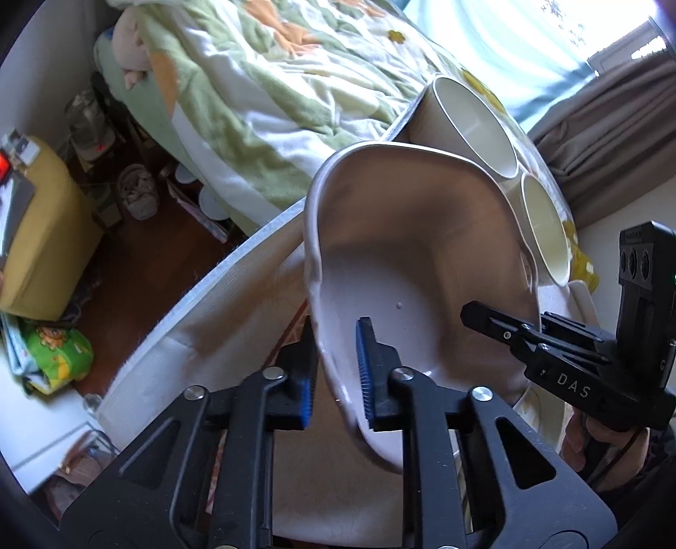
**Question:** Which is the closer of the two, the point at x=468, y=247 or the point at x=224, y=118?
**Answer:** the point at x=468, y=247

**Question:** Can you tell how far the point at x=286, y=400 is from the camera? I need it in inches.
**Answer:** 2.7 inches

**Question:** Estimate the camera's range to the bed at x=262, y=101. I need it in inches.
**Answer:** 13.8 inches

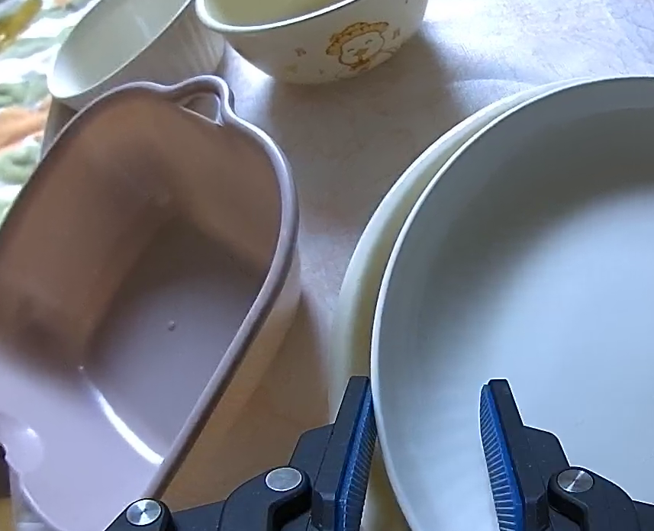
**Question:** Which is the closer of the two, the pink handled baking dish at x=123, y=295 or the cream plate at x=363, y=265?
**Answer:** the cream plate

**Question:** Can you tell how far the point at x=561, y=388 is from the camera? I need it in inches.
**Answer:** 4.7 inches

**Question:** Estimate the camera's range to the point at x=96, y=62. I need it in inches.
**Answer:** 10.2 inches

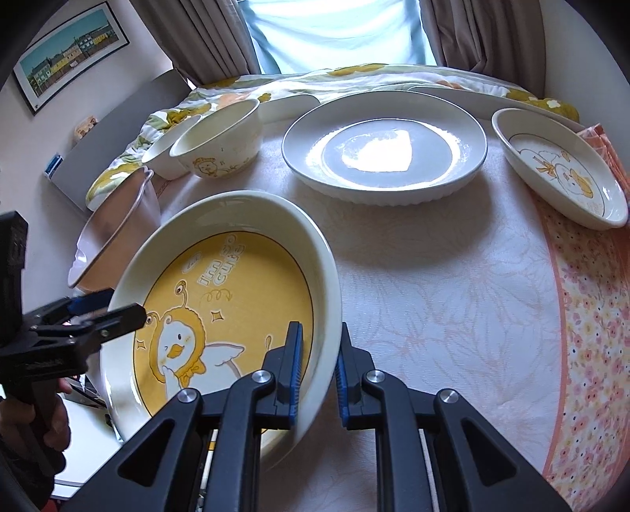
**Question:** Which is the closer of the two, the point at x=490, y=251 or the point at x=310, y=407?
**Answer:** the point at x=310, y=407

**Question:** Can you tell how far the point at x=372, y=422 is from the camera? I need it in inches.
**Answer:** 2.6 inches

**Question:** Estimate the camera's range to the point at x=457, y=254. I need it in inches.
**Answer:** 5.6 inches

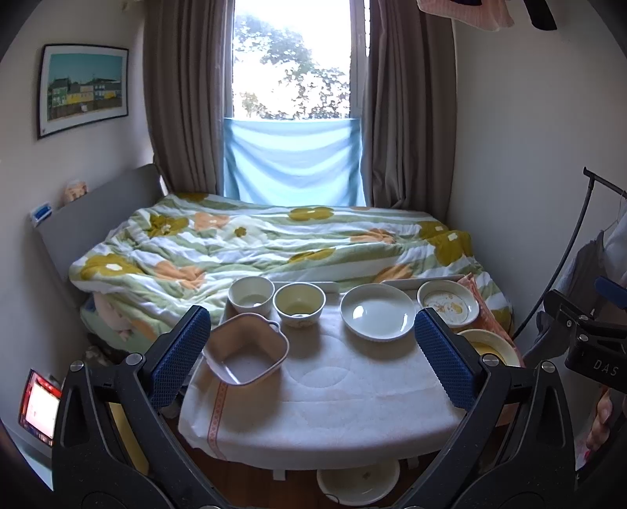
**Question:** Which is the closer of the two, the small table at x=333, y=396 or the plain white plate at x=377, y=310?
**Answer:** the small table

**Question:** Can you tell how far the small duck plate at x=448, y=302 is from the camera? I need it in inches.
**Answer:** 21.8 inches

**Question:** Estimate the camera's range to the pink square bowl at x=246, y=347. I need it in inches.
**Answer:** 17.7 inches

